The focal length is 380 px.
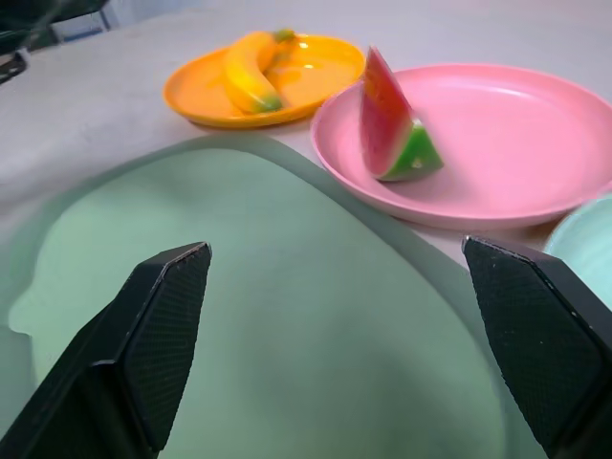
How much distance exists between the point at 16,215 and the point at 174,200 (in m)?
0.129

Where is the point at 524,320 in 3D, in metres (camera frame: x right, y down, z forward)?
(0.046, 0.019, 0.076)

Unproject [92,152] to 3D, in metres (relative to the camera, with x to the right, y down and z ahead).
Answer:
(-0.196, -0.072, 0.351)

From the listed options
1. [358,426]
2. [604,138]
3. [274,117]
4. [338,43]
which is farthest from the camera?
[338,43]

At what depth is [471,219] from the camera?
0.638 feet

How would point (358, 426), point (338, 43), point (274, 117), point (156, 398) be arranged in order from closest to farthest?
point (156, 398), point (358, 426), point (274, 117), point (338, 43)

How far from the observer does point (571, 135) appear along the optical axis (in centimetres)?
25.0

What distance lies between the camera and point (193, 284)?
0.088 metres

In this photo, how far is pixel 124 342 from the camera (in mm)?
60

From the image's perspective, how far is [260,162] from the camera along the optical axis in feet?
0.949

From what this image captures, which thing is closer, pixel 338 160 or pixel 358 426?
pixel 358 426

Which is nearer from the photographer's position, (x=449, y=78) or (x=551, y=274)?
(x=551, y=274)

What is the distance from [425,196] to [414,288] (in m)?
0.072

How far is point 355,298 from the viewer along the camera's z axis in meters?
0.188

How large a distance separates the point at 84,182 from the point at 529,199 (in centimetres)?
32.8

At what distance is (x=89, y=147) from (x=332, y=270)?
29.0cm

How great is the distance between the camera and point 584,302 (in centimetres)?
6.5

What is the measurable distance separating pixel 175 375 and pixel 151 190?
232 millimetres

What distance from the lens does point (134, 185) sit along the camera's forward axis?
11.46 inches

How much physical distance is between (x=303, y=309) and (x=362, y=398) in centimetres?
5.2

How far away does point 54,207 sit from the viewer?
11.29 inches

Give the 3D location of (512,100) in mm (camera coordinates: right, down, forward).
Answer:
(168, -102, 298)

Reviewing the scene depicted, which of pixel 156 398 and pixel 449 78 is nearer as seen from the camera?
pixel 156 398
